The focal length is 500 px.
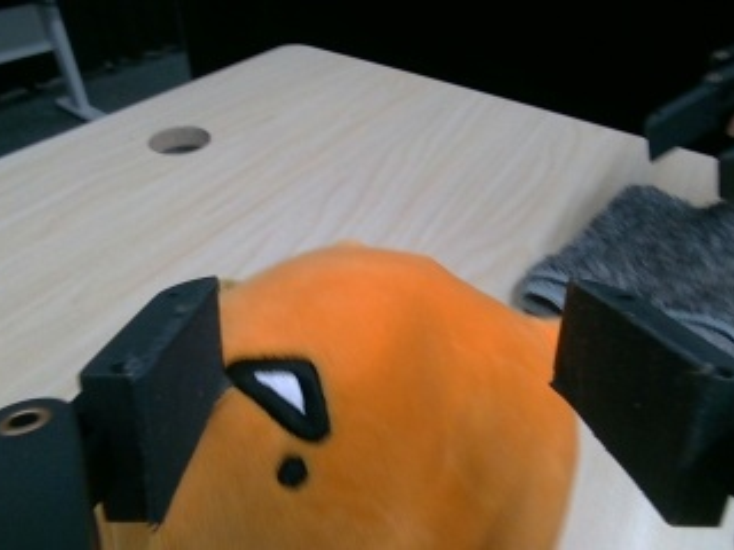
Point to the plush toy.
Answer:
(411, 388)

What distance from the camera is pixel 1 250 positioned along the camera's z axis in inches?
11.42

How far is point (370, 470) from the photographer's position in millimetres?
102

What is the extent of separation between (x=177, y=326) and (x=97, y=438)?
1.9 centimetres

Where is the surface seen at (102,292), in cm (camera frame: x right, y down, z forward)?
(-14.8, 1.0, 27.0)

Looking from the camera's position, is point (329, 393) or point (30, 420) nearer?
point (30, 420)

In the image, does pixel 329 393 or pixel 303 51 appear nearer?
pixel 329 393

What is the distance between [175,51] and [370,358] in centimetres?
252.4

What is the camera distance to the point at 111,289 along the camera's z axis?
0.889 ft

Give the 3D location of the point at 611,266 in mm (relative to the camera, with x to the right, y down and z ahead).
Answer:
(127, -4, 265)

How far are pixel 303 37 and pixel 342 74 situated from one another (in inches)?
24.56

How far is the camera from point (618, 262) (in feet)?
0.873

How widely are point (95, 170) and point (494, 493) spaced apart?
0.361m

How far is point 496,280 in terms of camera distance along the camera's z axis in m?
0.294

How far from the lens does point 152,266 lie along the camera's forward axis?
11.30 inches

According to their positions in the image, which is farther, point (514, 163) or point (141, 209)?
point (514, 163)

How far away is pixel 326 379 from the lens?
109 millimetres

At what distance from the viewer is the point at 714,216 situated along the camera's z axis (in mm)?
270
